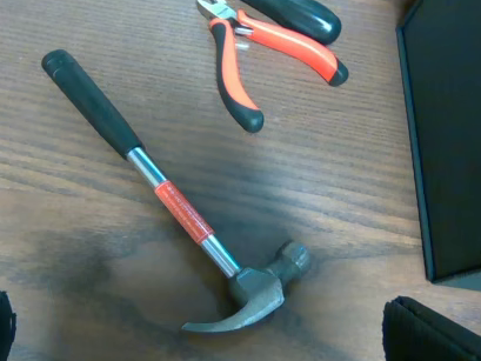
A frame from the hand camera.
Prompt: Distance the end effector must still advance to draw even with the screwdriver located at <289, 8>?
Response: Approx. 7.8 inches.

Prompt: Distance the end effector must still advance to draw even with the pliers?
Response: Approx. 7.5 inches.

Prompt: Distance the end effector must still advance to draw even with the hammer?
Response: Approx. 2.3 inches.

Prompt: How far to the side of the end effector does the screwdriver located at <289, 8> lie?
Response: For the screwdriver located at <289, 8>: 2.3 inches to the right.

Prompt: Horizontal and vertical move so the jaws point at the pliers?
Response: It needs 0.7 inches to the right and 2.2 inches up.

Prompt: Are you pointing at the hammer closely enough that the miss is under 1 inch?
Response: No.

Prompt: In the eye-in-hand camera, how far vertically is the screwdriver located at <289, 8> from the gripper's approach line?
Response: That's 2.5 inches up, gripper frame.

